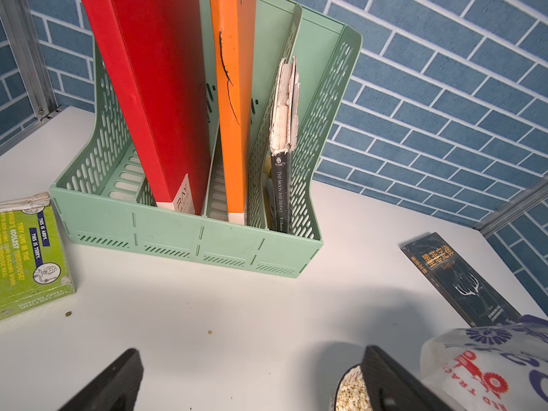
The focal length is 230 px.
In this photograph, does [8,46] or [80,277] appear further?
[8,46]

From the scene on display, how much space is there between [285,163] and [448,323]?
0.43 metres

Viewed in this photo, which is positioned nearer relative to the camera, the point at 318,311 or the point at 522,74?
the point at 318,311

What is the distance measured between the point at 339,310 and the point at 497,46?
0.50m

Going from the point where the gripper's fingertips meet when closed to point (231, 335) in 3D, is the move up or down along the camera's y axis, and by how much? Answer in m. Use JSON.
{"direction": "down", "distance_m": 0.094}

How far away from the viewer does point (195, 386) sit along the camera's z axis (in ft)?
0.74

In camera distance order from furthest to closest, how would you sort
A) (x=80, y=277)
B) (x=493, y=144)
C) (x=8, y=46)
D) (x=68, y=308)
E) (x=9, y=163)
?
(x=493, y=144), (x=8, y=46), (x=9, y=163), (x=80, y=277), (x=68, y=308)

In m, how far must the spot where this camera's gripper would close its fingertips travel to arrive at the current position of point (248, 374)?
0.20

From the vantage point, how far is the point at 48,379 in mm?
184

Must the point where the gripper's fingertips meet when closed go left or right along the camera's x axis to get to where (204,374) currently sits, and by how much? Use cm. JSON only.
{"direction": "left", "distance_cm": 6.6}

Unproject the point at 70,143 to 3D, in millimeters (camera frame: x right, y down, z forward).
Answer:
(-370, -105, 391)

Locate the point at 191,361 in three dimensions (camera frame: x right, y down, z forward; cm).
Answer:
(-9.2, 16.2, 23.8)

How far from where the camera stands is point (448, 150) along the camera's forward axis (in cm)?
58.4

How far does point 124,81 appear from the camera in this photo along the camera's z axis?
0.570ft

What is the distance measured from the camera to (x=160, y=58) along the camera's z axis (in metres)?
0.21

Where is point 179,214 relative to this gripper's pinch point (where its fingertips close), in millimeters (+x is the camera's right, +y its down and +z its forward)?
(-102, -45, 165)

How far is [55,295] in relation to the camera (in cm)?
22.2

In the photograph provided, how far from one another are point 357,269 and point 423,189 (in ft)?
1.19

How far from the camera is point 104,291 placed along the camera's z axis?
249mm

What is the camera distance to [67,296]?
9.14 inches

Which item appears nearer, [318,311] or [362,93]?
[318,311]

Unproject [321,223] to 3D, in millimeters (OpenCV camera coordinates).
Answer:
(94, 37, 485)

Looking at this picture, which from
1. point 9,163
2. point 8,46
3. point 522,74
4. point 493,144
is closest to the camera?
point 9,163

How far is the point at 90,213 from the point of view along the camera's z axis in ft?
0.81

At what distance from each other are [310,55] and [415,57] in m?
0.20

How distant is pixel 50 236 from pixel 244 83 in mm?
273

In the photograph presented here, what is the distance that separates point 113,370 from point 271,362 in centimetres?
24.1
